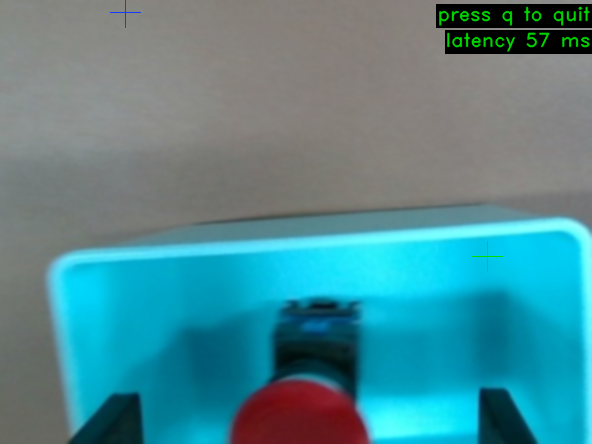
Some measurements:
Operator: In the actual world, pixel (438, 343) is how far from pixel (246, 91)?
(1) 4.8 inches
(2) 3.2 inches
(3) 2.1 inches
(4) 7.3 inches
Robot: (1) 4.8 inches
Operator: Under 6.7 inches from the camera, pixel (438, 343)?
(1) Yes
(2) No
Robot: (2) No
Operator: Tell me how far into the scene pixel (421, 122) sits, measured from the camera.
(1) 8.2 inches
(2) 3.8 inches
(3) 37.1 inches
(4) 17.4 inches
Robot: (1) 8.2 inches
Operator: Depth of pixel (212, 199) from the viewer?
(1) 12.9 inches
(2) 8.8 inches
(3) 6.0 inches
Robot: (2) 8.8 inches
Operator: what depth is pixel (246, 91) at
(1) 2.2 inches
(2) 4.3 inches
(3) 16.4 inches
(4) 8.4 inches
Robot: (4) 8.4 inches
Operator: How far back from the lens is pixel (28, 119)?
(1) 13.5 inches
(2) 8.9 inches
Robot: (2) 8.9 inches
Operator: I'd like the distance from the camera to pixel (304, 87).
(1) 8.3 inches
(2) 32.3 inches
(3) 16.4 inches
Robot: (1) 8.3 inches
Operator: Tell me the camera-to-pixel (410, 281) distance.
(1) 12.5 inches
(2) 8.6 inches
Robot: (2) 8.6 inches
